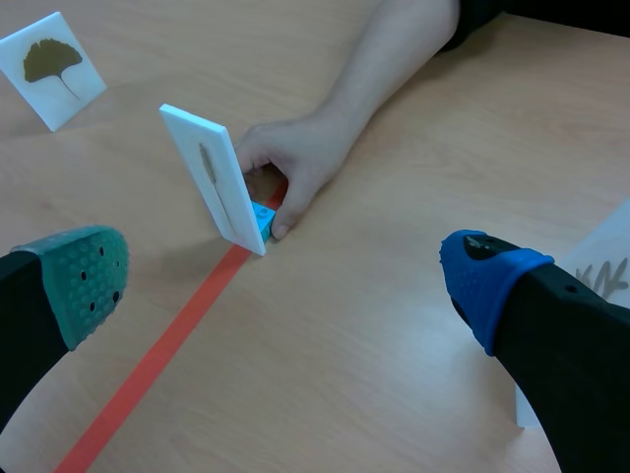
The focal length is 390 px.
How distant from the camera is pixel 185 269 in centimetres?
35.2

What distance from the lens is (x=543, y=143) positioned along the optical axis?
0.403 m

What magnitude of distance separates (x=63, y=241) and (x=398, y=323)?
26.7cm

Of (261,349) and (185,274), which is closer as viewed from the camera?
(261,349)

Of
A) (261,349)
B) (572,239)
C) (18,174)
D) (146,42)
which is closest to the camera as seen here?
(261,349)

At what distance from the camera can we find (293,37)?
1.735 ft

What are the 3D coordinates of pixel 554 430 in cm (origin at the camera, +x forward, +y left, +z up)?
(7.5, -4.6, -3.9)

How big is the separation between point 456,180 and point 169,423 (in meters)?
0.331

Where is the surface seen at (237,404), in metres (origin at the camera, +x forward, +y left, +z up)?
(0.290, 0.063, -0.129)

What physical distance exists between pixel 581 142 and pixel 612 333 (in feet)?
1.386

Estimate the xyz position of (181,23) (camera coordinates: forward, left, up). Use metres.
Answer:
(0.568, 0.208, 0.315)

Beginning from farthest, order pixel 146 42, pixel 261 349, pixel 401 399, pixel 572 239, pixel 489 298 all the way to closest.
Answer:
pixel 146 42
pixel 572 239
pixel 261 349
pixel 401 399
pixel 489 298

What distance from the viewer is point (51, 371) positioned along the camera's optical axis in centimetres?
31.1

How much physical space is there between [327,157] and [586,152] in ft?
0.894

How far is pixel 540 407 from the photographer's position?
7.9cm

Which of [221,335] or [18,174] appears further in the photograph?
[18,174]

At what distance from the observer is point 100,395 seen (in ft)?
0.979

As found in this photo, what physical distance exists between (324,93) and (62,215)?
0.319 m

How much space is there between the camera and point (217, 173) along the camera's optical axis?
0.267m

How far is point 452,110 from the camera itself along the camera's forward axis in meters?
0.435

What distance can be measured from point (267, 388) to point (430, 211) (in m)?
0.215

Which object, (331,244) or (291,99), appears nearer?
(331,244)

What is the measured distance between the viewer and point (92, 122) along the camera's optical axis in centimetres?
46.7
